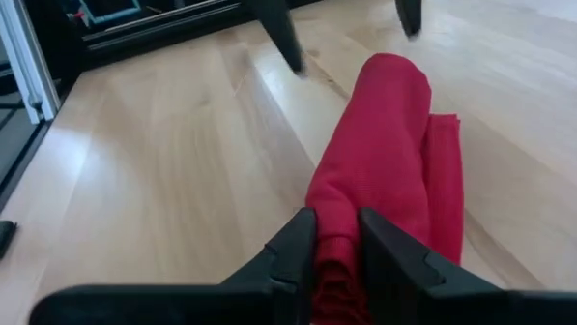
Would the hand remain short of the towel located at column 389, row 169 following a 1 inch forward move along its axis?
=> No.
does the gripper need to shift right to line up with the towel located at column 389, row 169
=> Yes.
